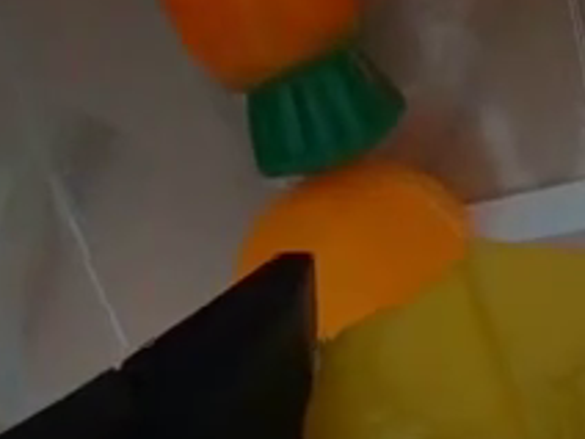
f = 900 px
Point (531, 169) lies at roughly 198 mm from the camera.
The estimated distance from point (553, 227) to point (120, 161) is 108 mm.
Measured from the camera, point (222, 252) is 235 mm away.
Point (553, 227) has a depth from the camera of 203 mm.
